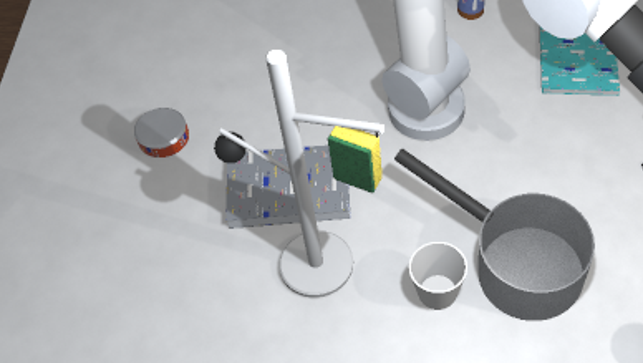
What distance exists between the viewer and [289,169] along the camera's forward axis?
1.27m

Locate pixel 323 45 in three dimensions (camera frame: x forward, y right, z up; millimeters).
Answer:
(1752, 6, 248)

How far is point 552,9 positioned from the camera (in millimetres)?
1172

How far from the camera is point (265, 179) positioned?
1.56m

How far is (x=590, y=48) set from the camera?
5.499ft

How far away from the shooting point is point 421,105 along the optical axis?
1.53m

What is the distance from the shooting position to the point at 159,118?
164.1cm

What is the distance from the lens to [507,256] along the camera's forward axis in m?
1.46

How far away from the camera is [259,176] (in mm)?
1568

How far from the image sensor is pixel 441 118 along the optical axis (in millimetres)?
1588
